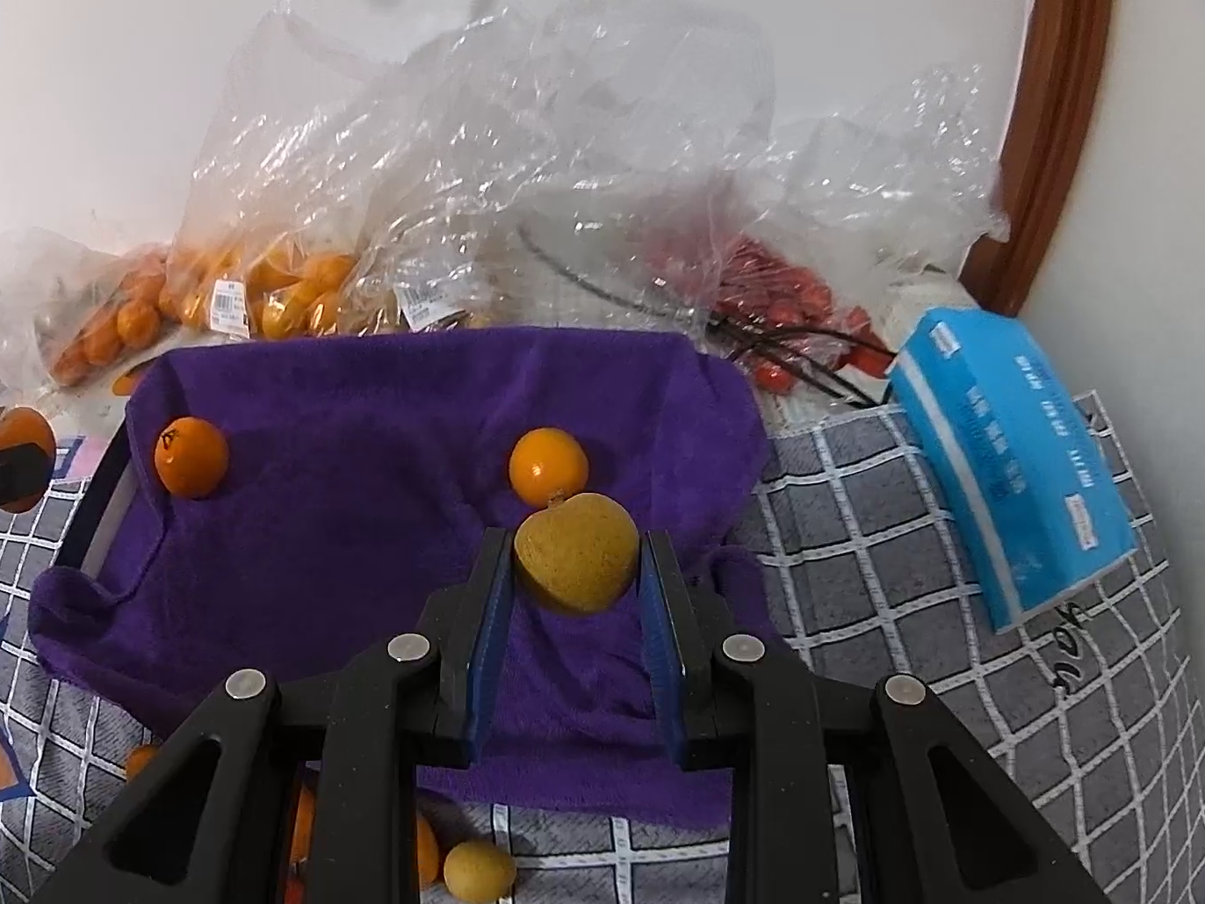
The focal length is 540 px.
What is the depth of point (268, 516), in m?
0.234
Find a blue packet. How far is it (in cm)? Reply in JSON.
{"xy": [1031, 494], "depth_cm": 16.3}
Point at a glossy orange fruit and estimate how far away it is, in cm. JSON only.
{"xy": [192, 450], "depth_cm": 22.4}
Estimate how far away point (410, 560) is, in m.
0.220
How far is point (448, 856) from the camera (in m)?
0.129
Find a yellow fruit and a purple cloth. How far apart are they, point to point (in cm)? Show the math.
Yellow fruit: at (577, 549), depth ≈ 10.9 cm
Purple cloth: at (363, 490), depth ≈ 24.3 cm
Gap across the image ≈ 10.3 cm
Depth gap = 24.3 − 10.9 = 13.4 cm
Total distance = √(gap across the image² + depth gap²) = √(10.3² + 13.4²) = 16.9 cm
